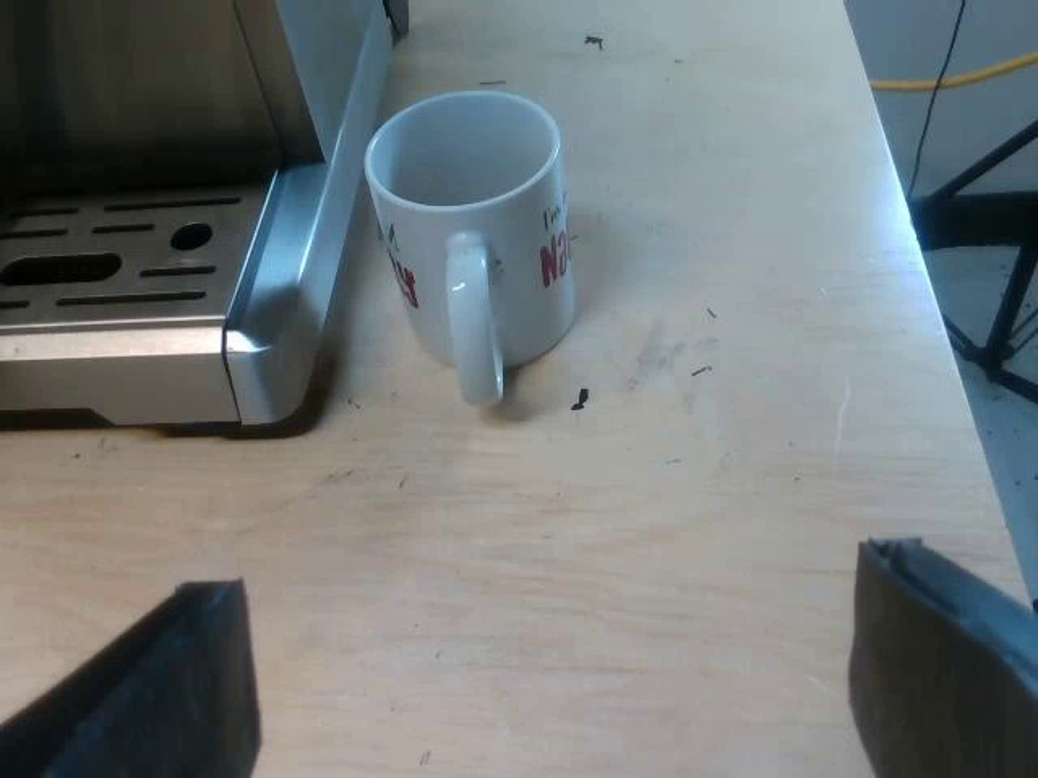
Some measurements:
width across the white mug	7.8 centimetres.
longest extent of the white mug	12.3 centimetres.
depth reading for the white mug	39.0 centimetres.
